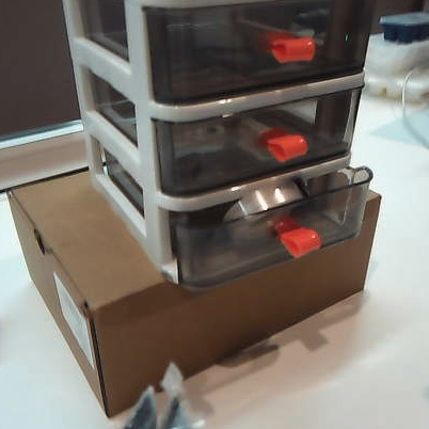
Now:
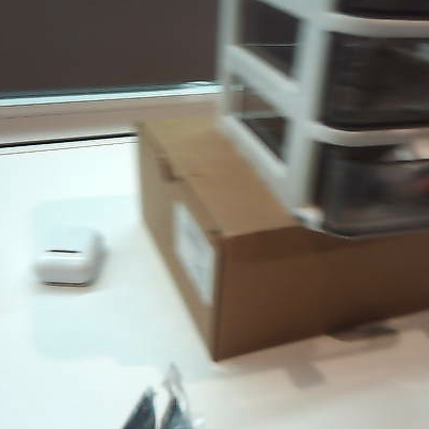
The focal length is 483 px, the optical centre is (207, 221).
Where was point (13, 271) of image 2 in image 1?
out of view
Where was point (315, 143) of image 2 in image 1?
[162, 210]
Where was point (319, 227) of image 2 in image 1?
[180, 282]
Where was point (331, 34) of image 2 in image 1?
[154, 121]
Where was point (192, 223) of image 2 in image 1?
[67, 293]
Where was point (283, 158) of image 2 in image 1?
[145, 219]
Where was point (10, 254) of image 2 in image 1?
out of view
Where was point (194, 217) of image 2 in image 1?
[69, 287]
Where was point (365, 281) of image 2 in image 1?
[239, 312]
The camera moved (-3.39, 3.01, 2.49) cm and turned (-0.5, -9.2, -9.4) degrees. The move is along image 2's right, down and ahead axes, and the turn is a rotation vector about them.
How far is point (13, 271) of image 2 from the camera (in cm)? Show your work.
Match in image 1: out of view, so can't triangulate
Depth ≈ 35.7 cm
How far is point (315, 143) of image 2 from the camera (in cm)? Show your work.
Match in image 1: (162, 210)
Lens distortion: small
With the camera's turn undone = (162, 210) rotated by (0.5, 9.2, 9.4) degrees = (242, 205)
Parallax in x = 242 − 315 = -73 px
Pixels from centre = 242 − 207 = 35 px
Depth = (focal length × move right − pixels from centre × move ahead) / parallax = (483 × (-3.39) − 35 × 2.49) / (-73) = (-1637.37 − 87.15) / (-73) = -1724.52 / (-73) = 23.6 cm
